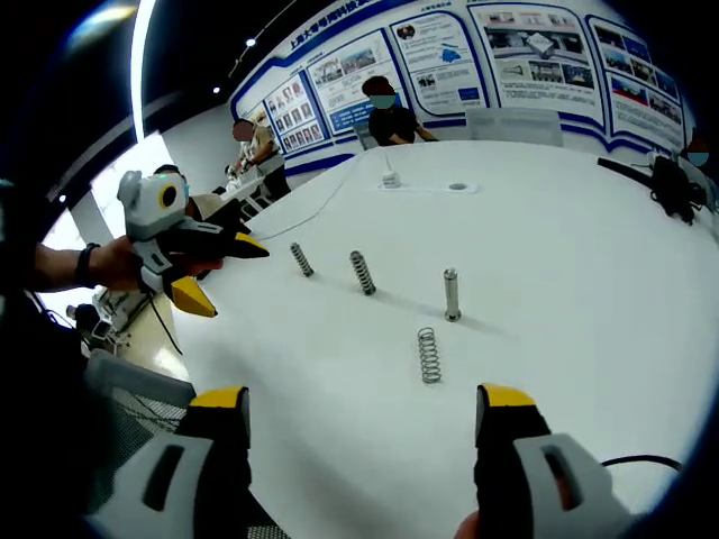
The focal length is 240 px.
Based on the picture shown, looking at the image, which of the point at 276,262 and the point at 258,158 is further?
the point at 258,158

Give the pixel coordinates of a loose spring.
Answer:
[429,354]

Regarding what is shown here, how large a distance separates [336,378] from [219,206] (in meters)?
1.07

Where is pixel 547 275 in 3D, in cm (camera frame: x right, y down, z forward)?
(21.6, -0.3, 21.7)

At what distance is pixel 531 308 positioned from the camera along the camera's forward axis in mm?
196

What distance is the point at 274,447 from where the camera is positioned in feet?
0.54

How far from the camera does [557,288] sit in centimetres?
19.9

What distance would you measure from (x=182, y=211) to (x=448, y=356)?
33.0 cm

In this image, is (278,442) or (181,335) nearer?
(278,442)

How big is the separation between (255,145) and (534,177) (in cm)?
252.8

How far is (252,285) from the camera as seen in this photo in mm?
405

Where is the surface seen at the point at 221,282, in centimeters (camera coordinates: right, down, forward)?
(-32.1, 0.9, 46.7)

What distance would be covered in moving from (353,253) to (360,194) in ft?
1.23

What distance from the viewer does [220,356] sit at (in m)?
0.28

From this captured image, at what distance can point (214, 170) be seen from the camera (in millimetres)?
3624

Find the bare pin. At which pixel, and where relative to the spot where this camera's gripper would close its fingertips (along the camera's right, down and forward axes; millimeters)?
(452, 294), offset (75, -47, 77)

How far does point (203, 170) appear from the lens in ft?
11.36

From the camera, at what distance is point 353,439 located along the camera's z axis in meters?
0.16

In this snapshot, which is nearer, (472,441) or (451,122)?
(472,441)
